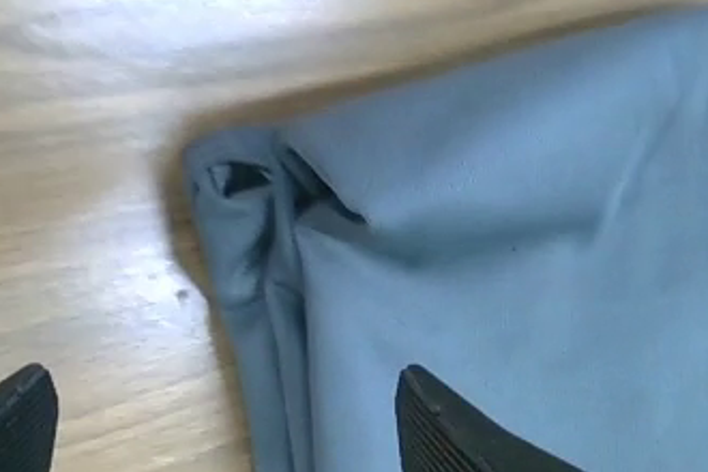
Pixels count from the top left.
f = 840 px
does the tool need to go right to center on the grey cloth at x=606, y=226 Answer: Yes
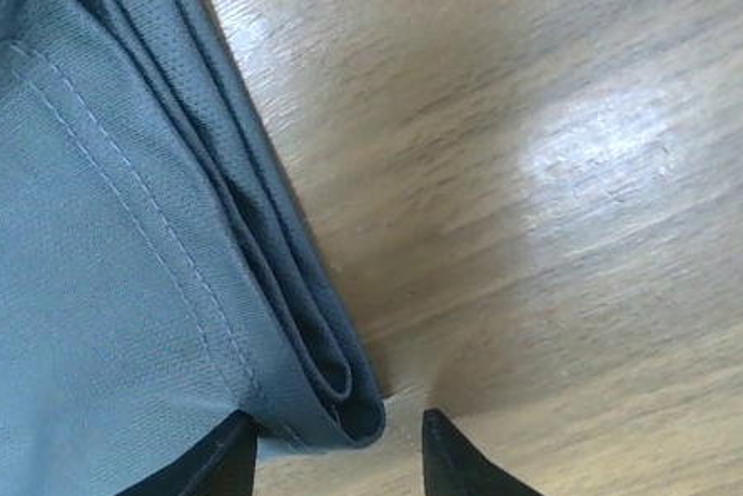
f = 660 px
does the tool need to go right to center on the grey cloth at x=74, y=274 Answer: No
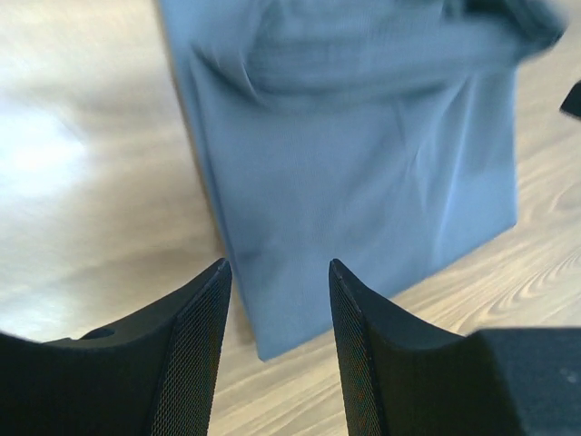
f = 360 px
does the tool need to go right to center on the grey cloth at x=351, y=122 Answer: Yes
